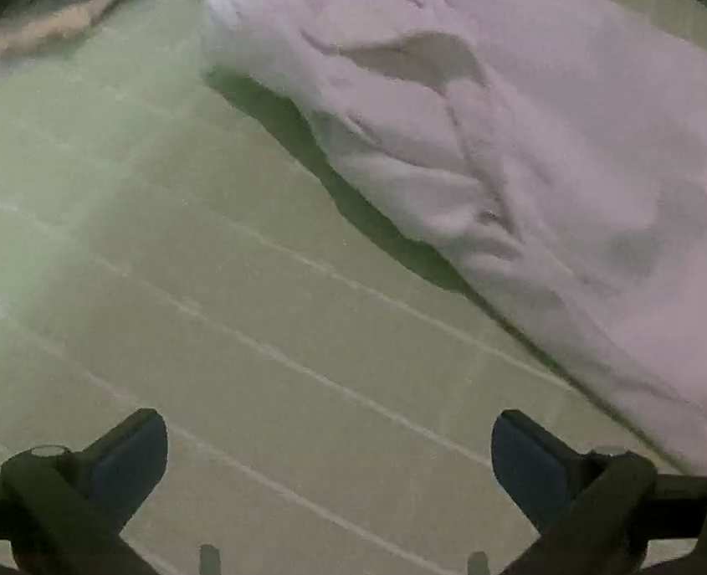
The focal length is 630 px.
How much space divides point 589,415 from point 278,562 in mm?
141

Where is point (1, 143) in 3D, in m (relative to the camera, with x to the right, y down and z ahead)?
(-0.192, -0.078, 0.302)

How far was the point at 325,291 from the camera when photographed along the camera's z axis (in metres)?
0.274

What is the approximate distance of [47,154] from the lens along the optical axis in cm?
30.0

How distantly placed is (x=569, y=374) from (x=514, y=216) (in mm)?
74

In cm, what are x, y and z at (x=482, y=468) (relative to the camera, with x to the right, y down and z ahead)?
(5.1, 7.1, 23.8)

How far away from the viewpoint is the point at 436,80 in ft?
0.865

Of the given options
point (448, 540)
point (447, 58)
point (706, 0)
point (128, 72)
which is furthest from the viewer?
point (706, 0)

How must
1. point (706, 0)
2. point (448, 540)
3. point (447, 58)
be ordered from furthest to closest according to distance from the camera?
point (706, 0) > point (447, 58) > point (448, 540)

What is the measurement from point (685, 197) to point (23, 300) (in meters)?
0.343

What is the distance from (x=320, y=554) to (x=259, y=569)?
0.074ft

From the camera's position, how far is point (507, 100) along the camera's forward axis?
260 mm

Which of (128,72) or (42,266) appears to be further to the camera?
(128,72)

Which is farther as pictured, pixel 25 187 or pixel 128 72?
pixel 128 72

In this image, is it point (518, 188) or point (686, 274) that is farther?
point (686, 274)

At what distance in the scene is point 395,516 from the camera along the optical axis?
0.737 feet

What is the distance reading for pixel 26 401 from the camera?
22.9 cm

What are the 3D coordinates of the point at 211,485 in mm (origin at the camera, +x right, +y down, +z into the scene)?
(-52, 73, 222)

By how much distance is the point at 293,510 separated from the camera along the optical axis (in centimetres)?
22.1

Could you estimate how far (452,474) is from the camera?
0.236m

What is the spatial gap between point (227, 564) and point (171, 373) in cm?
8.0

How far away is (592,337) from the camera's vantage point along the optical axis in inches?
10.07

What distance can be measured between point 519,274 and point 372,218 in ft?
0.256
